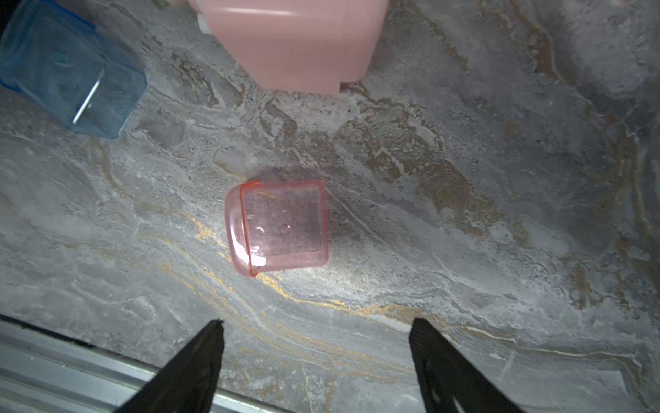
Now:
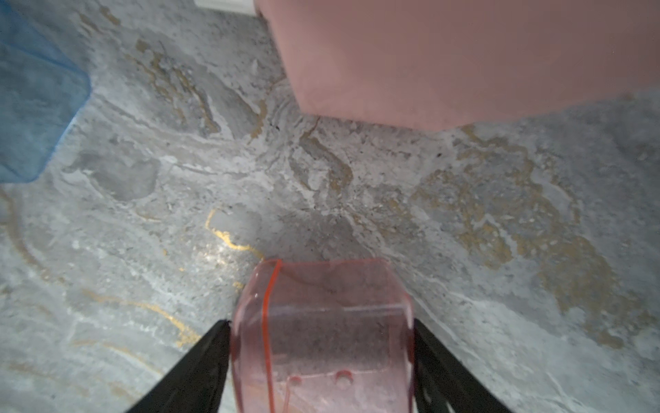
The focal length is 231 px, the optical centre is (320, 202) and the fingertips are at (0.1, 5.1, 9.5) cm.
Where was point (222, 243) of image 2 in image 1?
[222, 171]
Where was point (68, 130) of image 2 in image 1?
[134, 107]
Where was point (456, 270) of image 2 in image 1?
[366, 184]
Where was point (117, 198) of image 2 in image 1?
[161, 146]
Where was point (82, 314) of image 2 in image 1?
[142, 218]
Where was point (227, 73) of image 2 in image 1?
[221, 69]
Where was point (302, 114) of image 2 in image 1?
[265, 90]
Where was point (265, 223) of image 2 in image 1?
[247, 158]
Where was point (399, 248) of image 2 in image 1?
[329, 171]
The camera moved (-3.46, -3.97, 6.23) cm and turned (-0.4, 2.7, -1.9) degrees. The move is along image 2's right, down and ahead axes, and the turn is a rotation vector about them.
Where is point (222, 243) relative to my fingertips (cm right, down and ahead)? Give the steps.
In image 1: (222, 171)
Lens distortion: small, but non-square pixels can throw off triangulation
Estimated depth ≈ 9.6 cm
Right of the camera = (x - centre x) * depth / focal length = (222 - 320) * 9.6 / 231 = -4.1 cm
Down from the camera = (y - centre y) * depth / focal length = (243 - 202) * 9.6 / 231 = 1.7 cm
From the fingertips = (right, down, depth) - fingertips = (-4.1, 1.7, 9.6) - (0.1, 5.1, 9.5) = (-4.2, -3.4, 0.1) cm
Would the fingertips close on that exact spot? no
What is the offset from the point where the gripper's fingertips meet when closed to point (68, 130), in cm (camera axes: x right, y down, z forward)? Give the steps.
In image 1: (134, 107)
Lens distortion: small
Corrected for the turn = (134, 107) rotated by (0.4, -2.7, 1.9) degrees = (118, 95)
Disparity in x = 118 - 68 = 50 px
Pixels from centre = 118 - 320 = -202 px
Depth = (focal length * move right - pixels from centre * move ahead) / disparity = (231 * (-3.46) - (-202) * 6.23) / 50 = (-799.26 - (-1258.46)) / 50 = 459.2 / 50 = 9.2 cm
Right of the camera ≈ -10.0 cm
Down from the camera ≈ -2.7 cm
From the fingertips = (right, down, depth) - fingertips = (-10.0, -2.7, 9.2) - (0.1, 5.1, 9.5) = (-10.1, -7.8, -0.3) cm
Would the fingertips close on that exact spot? no
